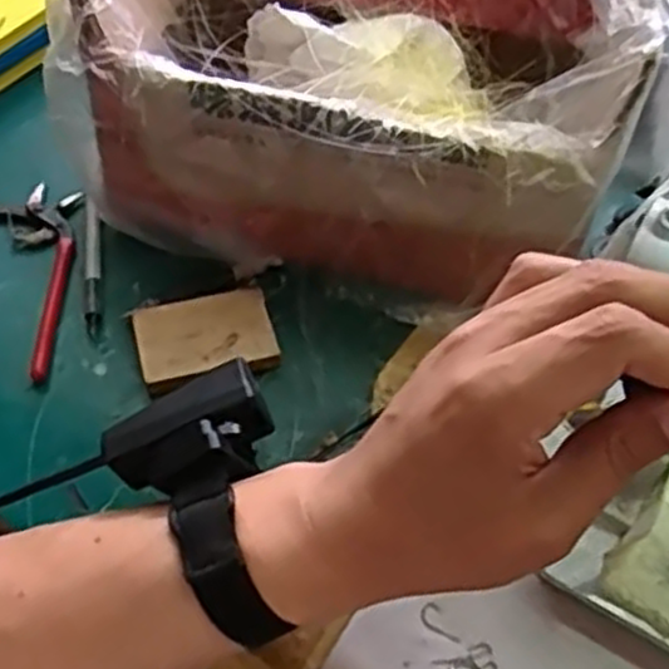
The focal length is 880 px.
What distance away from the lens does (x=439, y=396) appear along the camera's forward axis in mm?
296

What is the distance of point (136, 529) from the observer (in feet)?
1.144

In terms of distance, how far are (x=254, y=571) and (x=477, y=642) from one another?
122mm

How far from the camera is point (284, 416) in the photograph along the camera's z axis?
0.461 meters

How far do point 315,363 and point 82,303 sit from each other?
5.33 inches

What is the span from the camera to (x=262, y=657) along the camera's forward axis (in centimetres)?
38.0

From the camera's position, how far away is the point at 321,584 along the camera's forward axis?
0.329 meters

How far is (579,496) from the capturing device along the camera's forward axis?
303 millimetres

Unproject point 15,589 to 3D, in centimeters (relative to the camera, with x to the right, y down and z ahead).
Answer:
(-12.3, 9.8, 33.6)

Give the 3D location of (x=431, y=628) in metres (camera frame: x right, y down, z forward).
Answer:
(0.042, 0.128, 0.393)

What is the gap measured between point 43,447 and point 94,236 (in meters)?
0.141

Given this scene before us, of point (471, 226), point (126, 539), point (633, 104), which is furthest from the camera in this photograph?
point (471, 226)

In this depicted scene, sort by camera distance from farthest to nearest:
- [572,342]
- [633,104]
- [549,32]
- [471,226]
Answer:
[549,32] > [471,226] > [633,104] > [572,342]

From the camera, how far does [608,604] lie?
15.22 inches

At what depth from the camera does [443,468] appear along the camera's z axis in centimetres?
29.0

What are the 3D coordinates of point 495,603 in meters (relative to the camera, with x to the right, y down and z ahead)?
(0.071, 0.119, 0.404)

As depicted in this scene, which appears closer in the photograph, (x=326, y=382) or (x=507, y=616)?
(x=507, y=616)

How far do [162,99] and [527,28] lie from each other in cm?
21.5

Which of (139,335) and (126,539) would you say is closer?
(126,539)

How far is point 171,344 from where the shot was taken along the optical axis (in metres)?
0.459

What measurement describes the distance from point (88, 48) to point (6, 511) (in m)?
0.226

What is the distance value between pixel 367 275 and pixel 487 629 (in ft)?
0.596
